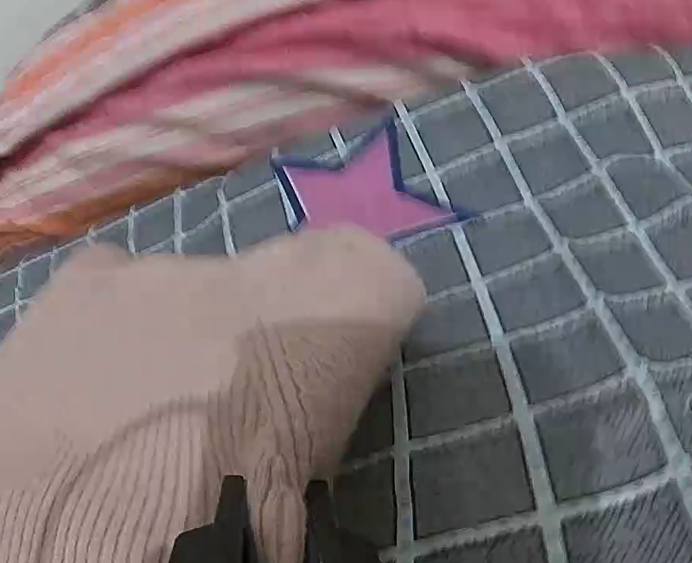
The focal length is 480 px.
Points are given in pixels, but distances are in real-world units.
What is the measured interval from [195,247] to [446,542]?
24.6 cm

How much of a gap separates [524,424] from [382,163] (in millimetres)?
177

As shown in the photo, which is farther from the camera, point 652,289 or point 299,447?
point 652,289

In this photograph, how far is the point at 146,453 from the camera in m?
0.115

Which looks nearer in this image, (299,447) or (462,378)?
(299,447)

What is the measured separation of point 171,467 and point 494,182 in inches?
8.22

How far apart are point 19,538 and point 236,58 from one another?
30.6 cm

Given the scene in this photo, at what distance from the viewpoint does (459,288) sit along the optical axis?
0.213 meters

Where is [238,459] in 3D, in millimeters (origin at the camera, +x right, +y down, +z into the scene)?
(-25, 43, 108)

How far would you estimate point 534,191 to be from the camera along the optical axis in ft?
0.766

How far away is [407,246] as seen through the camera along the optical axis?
0.245 meters

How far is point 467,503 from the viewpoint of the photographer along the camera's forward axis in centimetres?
12.7

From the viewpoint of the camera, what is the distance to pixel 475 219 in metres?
0.239

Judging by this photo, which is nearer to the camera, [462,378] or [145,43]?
[462,378]

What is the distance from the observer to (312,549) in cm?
8.0

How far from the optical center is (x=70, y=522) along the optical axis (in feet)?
0.328

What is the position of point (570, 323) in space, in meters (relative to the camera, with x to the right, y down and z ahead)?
(0.086, 0.013, 0.170)
